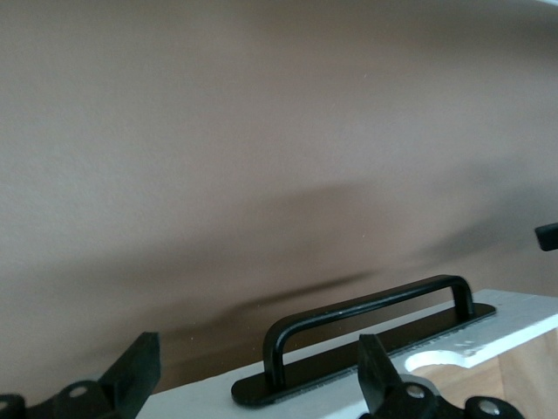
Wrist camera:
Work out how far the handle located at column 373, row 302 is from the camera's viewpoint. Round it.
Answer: 10 inches
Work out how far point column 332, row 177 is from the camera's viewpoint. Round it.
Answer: 14 inches
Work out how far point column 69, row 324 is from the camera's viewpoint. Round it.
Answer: 10 inches
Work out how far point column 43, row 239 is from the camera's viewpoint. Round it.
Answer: 10 inches
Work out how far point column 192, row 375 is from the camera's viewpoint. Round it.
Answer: 12 inches
